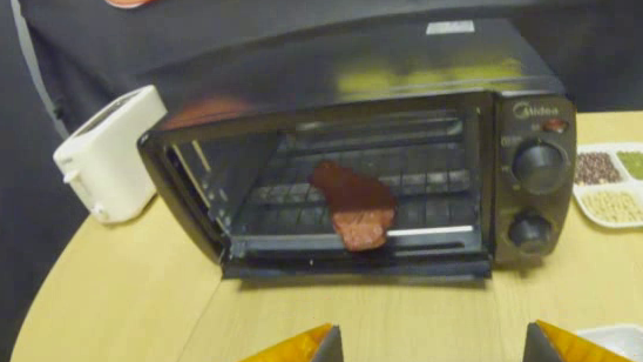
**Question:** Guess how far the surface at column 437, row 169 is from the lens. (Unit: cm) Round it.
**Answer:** 39

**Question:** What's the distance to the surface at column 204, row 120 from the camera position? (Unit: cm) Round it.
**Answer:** 28

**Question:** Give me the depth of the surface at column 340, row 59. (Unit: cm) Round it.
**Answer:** 34

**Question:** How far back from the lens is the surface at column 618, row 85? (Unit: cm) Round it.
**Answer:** 52

